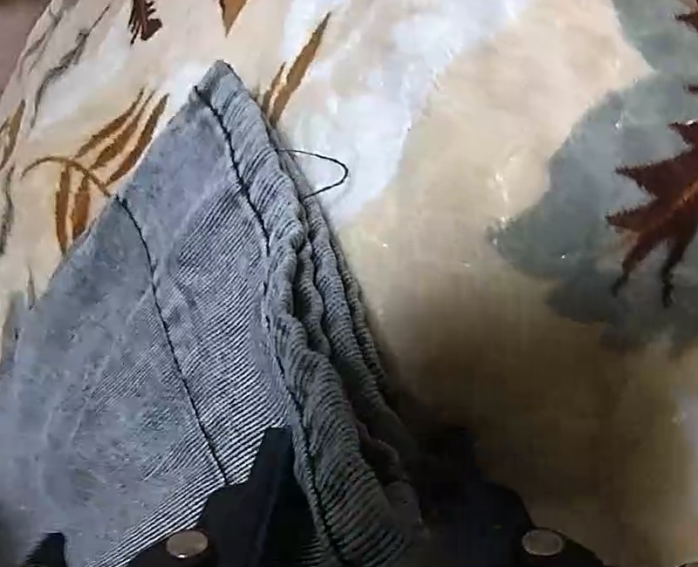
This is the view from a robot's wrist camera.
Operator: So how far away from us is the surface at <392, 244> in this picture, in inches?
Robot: 5.2 in
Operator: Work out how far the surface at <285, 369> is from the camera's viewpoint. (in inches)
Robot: 4.9 in
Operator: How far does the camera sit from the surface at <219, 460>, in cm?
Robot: 13.7 cm
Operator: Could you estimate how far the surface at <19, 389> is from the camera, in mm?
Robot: 223 mm
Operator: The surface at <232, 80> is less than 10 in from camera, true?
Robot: yep
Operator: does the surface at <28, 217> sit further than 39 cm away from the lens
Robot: nope
